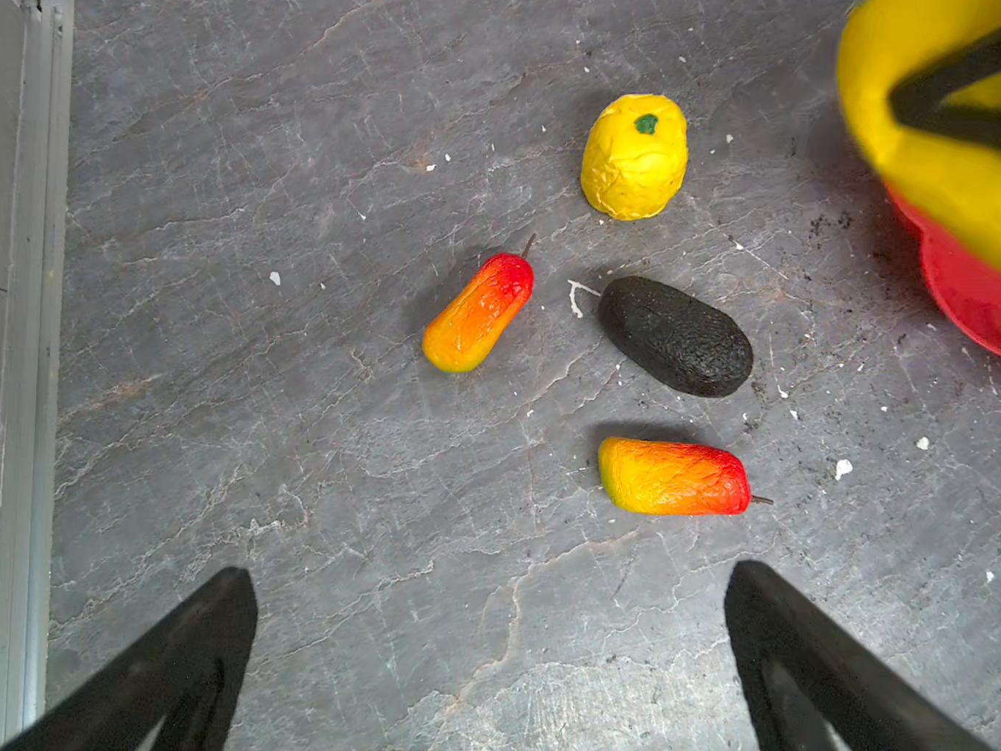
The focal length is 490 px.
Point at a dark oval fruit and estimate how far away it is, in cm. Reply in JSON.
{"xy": [686, 343], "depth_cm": 27.2}
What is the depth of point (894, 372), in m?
0.306
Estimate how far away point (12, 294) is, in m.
0.359
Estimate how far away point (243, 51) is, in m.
0.386
